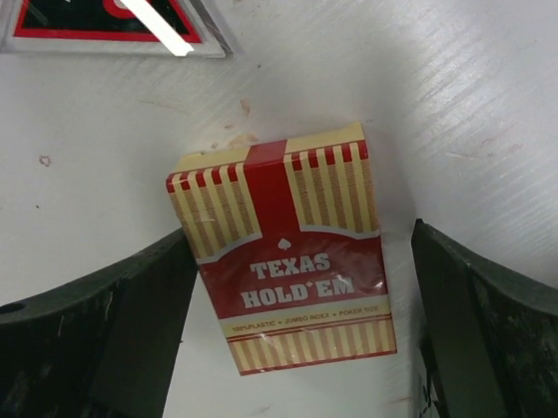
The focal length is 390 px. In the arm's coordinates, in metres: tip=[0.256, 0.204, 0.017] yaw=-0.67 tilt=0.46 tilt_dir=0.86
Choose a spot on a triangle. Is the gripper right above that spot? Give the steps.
Triangle: pixel (67, 4)
Going straight down, the gripper lands at: (306, 232)
Error right in the image ≈ -0.067 m
Error up in the image ≈ 0.080 m
Image right, in the arm's axes = (cos(yaw), sin(yaw)) = (cos(-0.67), sin(-0.67)) = (0.784, -0.621)
Image up, in the arm's axes = (-sin(yaw), cos(yaw)) = (0.621, 0.784)
Move = error right × image right + error up × image up = -0.067 × (0.784, -0.621) + 0.080 × (0.621, 0.784) = (-0.003, 0.104) m
New position = tip + move = (0.256, 0.204) + (-0.003, 0.104) = (0.253, 0.308) m
Distance to move = √((-0.003)² + 0.104²) = 0.104 m
Lined up (within 0.02 m)? 0.104 ≥ 0.02, so no
